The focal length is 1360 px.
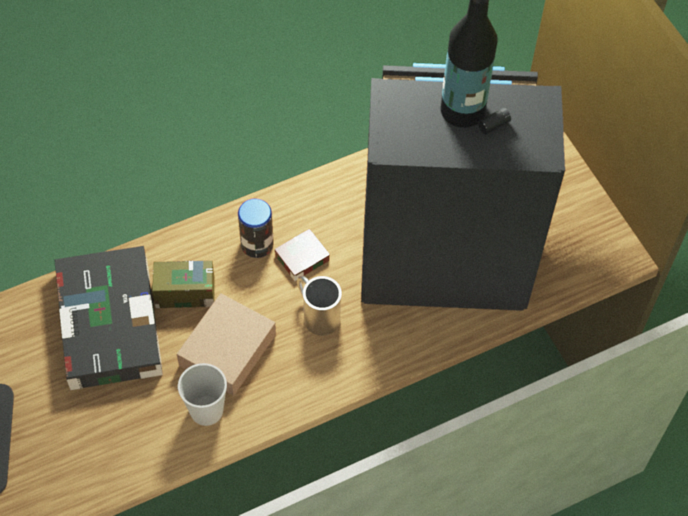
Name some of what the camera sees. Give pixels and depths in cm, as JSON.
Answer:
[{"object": "mug", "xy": [320, 304], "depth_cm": 264.8}, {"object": "can", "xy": [256, 228], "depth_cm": 260.3}]

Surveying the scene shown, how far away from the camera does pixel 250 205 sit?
262.2cm

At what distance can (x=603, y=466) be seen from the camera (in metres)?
3.029

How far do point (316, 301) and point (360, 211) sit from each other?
236 mm

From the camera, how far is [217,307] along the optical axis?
2590 millimetres

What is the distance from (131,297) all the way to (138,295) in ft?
0.045

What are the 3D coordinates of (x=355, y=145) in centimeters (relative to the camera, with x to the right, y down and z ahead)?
(3.0, -30.6, 369.4)

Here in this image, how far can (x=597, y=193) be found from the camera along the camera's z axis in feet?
9.167

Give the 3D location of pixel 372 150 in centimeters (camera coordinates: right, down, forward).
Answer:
(4.7, -17.8, 225.5)

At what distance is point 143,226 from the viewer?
3553mm

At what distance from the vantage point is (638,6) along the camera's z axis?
94.05 inches

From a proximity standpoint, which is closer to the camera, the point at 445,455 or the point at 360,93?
the point at 445,455

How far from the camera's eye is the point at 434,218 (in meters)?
2.377

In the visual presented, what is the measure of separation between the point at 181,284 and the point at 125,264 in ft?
0.410

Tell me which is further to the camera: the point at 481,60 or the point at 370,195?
the point at 370,195

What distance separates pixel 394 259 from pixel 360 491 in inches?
16.78

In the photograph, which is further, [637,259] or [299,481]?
[299,481]

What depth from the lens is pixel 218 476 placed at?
3207 mm
